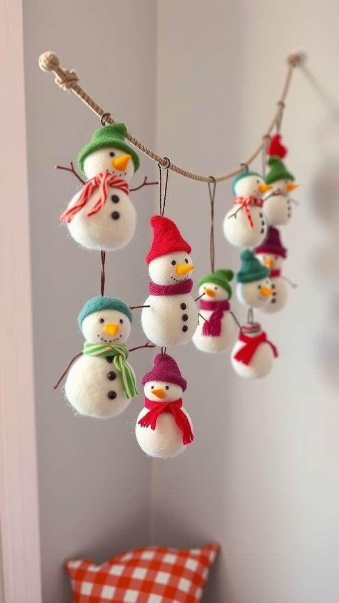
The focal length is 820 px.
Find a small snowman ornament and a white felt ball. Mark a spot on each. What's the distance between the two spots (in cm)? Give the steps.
Small snowman ornament: pixel (169, 287), depth ≈ 77.9 cm
White felt ball: pixel (104, 222), depth ≈ 72.1 cm
Difference across the image ≈ 8.0 cm
Depth difference = 77.9 − 72.1 = 5.8 cm
Distance = √(difference across the image² + depth difference²) = √(8.0² + 5.8²) = 9.9 cm
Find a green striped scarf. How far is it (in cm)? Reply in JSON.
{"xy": [118, 363], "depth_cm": 76.1}
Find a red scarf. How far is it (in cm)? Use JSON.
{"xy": [89, 191], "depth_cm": 73.4}
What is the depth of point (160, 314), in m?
0.773
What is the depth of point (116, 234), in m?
0.727
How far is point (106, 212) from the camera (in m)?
0.724
